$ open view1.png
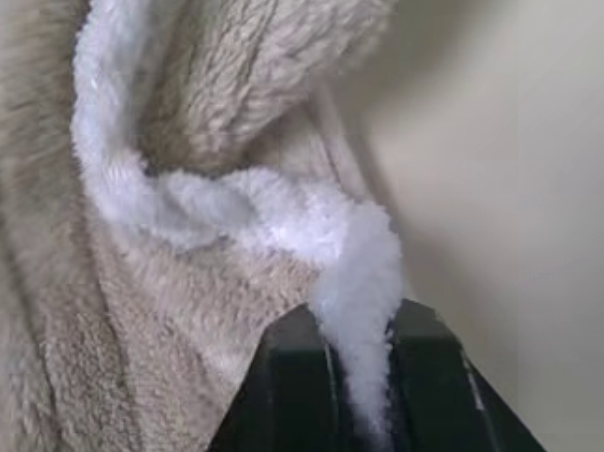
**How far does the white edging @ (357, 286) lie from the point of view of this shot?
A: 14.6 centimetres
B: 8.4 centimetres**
B

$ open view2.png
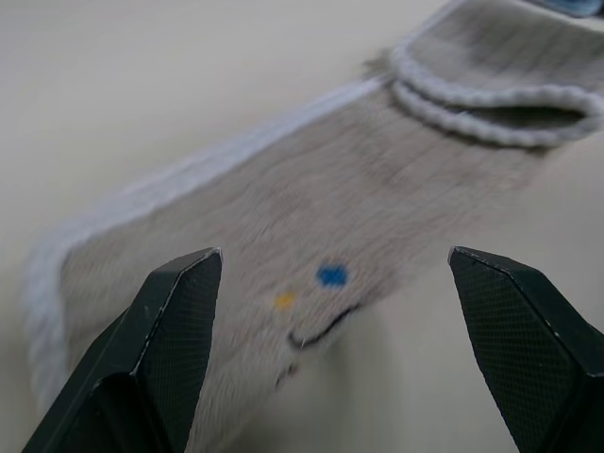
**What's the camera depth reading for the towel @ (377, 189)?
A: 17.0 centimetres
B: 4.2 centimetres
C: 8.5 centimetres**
A

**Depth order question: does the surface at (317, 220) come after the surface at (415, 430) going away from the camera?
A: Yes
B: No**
A

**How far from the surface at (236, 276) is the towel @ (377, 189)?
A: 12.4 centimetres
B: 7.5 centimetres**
B

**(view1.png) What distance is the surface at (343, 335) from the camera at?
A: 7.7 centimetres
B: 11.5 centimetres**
A

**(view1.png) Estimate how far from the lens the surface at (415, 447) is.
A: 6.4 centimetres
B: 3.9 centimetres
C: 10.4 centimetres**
A

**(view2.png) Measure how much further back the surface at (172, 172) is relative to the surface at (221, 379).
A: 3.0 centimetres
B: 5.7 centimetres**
B

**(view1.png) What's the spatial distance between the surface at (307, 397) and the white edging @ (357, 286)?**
1.9 centimetres

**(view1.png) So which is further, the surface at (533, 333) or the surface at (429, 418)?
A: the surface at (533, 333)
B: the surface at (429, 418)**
A

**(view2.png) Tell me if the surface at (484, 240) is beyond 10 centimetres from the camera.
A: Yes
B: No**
A

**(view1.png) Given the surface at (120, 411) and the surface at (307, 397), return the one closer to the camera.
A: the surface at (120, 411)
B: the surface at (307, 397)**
B

